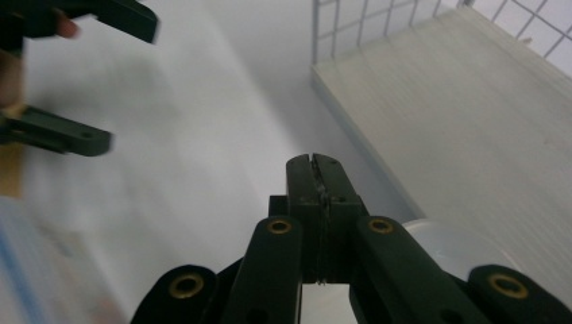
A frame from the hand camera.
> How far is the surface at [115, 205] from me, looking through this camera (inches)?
7.9 in
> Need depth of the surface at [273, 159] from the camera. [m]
0.209 m
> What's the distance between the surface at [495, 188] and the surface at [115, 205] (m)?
0.243 m
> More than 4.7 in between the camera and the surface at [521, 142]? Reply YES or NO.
YES
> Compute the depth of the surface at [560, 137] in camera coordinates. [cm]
18.4 cm
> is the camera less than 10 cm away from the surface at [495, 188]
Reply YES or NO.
NO
